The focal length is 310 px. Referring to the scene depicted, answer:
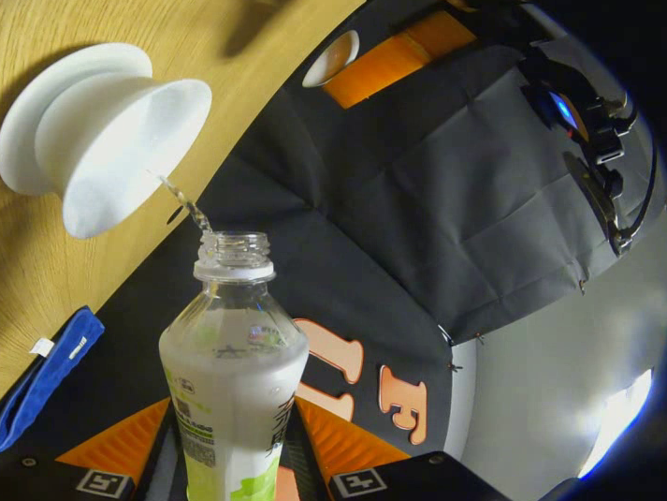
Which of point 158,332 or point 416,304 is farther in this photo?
point 416,304

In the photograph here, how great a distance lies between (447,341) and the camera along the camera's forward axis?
1.44 meters

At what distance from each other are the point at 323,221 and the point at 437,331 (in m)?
0.85

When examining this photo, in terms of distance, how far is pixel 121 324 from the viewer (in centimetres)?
43.6

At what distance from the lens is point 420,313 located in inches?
49.86

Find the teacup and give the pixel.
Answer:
(129,156)

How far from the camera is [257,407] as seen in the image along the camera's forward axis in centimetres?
8.3

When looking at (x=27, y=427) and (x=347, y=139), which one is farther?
(x=347, y=139)

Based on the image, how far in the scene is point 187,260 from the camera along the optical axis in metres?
0.59

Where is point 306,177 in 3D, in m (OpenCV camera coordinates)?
(-0.076, -0.262, 0.930)

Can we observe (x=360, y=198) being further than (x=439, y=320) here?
No

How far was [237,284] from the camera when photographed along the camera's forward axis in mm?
93

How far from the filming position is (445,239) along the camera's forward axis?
3.696 feet

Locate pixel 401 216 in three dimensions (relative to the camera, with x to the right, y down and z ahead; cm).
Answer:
(25.2, -13.5, 106.0)

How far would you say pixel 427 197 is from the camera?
103.8cm

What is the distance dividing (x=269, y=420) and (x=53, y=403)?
1.673 ft

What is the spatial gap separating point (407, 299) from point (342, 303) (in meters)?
0.43

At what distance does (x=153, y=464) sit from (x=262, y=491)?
0.08 m
